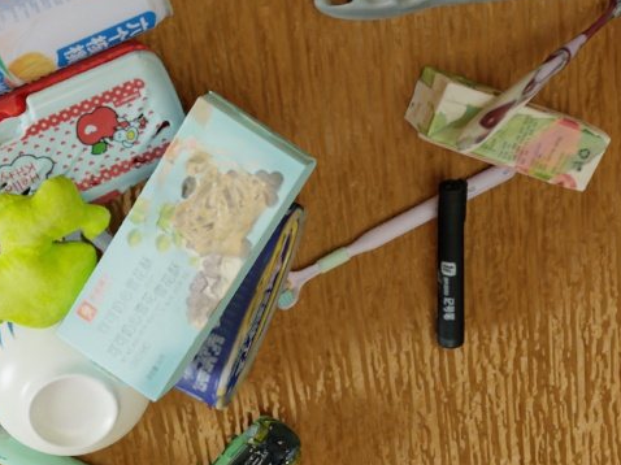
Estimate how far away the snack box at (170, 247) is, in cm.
70.9
